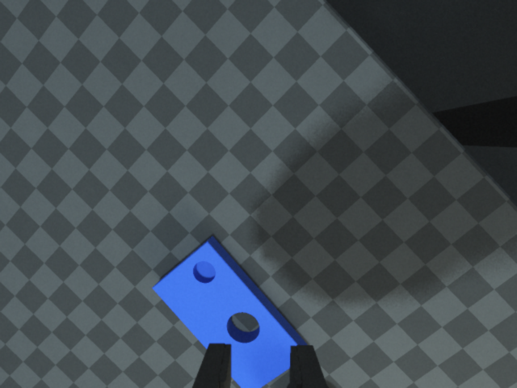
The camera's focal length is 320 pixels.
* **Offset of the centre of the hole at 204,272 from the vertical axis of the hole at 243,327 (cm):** 5.0
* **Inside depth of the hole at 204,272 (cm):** 0.8
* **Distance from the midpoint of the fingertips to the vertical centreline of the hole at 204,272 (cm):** 5.2
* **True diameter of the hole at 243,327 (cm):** 2.5
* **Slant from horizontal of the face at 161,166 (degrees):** 0
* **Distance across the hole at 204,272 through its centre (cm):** 1.7
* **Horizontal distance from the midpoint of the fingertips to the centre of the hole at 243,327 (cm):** 4.9
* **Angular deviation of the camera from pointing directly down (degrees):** 12
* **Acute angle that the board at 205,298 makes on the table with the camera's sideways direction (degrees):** 49
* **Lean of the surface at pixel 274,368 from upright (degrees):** 90
